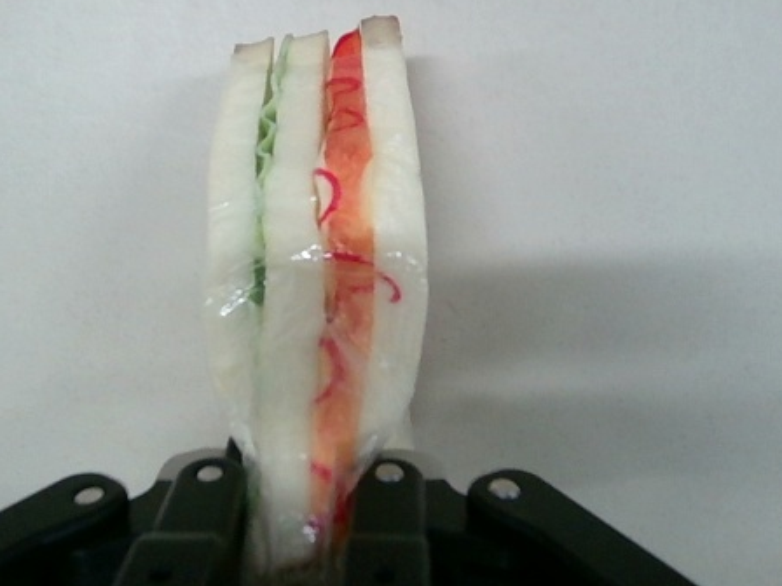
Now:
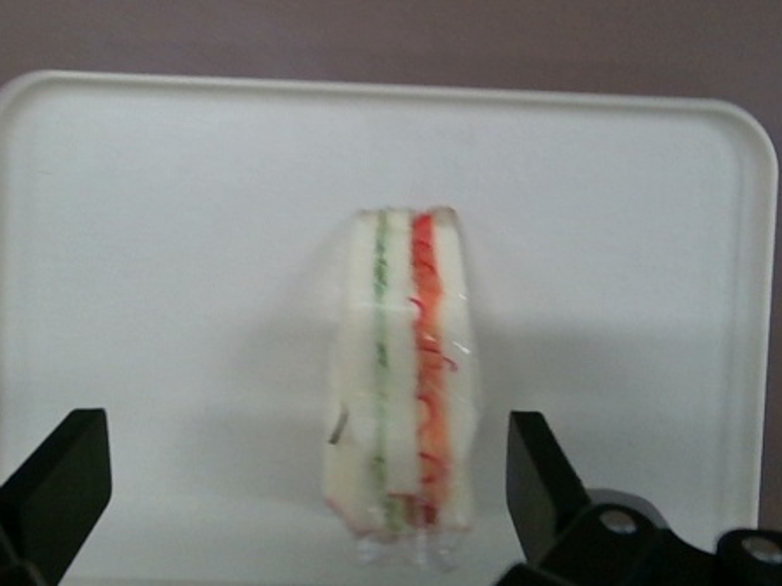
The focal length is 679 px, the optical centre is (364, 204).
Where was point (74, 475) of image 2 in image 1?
on the gripper
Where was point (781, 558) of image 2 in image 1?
on the gripper
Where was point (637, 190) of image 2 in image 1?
[693, 43]
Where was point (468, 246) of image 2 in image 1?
[447, 151]
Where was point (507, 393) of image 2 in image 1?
[523, 361]
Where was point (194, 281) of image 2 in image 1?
[49, 242]
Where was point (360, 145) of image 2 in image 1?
[271, 15]
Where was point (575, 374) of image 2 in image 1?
[621, 323]
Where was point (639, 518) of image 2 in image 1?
on the gripper
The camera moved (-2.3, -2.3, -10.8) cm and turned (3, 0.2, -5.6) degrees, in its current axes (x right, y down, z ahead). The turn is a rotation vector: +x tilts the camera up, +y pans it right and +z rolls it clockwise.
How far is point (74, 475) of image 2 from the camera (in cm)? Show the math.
In image 1: it moves with the camera, so can't triangulate
Estimated depth ≈ 13.1 cm
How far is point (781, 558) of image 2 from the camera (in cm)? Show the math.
In image 1: it moves with the camera, so can't triangulate
Estimated depth ≈ 9.3 cm
